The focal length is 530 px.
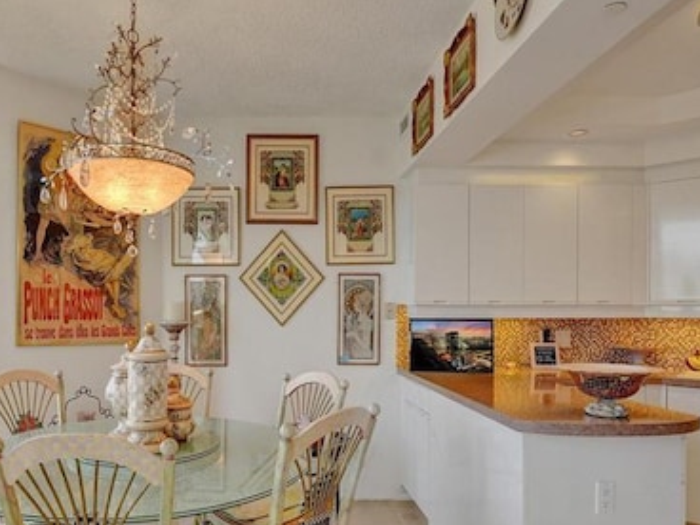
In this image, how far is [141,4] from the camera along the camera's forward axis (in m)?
2.40

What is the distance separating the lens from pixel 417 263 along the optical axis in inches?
142

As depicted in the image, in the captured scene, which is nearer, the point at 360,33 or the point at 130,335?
the point at 360,33

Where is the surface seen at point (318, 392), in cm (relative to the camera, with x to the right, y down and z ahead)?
(-20, 76, 300)

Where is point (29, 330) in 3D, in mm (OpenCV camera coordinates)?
(-1939, 405, 2884)

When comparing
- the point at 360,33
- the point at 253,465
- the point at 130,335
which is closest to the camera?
the point at 253,465

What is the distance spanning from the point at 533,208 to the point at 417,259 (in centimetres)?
84

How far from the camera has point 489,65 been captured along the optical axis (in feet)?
7.68

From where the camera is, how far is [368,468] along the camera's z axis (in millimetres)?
3736

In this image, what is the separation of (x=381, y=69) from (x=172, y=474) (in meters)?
2.68

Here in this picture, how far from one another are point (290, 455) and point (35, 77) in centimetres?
294

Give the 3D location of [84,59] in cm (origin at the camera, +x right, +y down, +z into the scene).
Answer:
(-150, -113, 288)

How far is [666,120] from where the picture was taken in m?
3.53

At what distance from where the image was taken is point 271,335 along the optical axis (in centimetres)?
375

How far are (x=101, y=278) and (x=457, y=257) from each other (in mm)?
2372

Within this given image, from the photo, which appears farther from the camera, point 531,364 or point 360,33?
point 531,364

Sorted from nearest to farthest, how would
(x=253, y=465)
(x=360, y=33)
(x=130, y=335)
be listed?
(x=253, y=465) < (x=360, y=33) < (x=130, y=335)

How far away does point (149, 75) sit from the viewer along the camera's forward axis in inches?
120

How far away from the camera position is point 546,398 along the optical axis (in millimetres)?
2565

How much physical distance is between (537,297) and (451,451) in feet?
4.69

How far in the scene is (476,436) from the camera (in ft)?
7.99

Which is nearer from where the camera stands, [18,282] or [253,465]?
[253,465]

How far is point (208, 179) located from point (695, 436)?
3515mm
